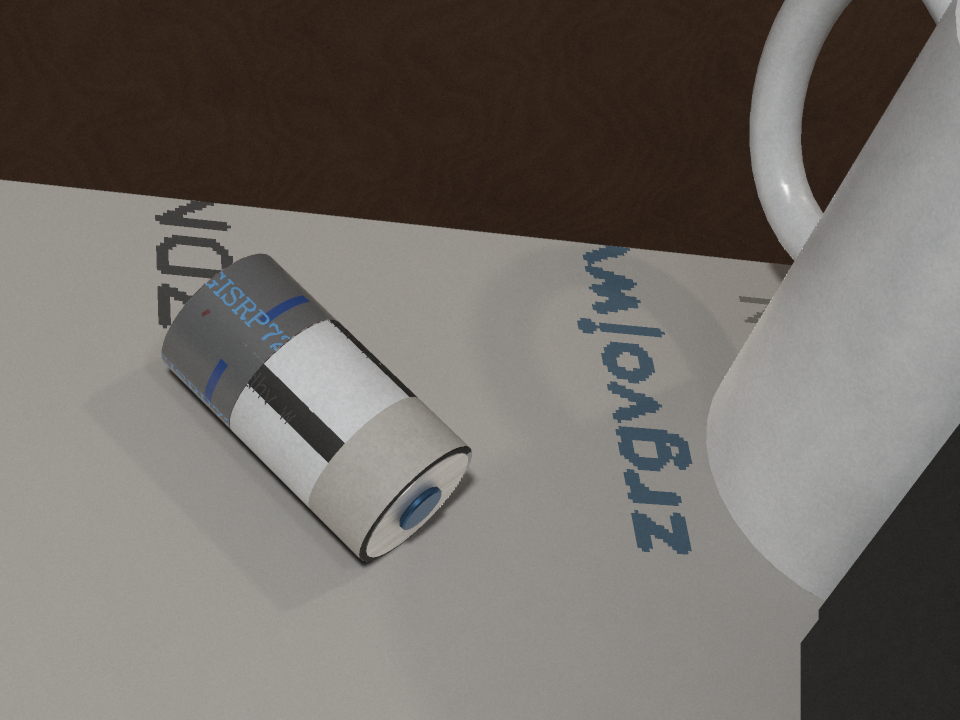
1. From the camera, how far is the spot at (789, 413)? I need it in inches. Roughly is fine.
15 inches.
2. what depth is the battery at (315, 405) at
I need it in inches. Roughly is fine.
14 inches.
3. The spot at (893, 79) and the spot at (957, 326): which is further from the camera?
The spot at (893, 79).
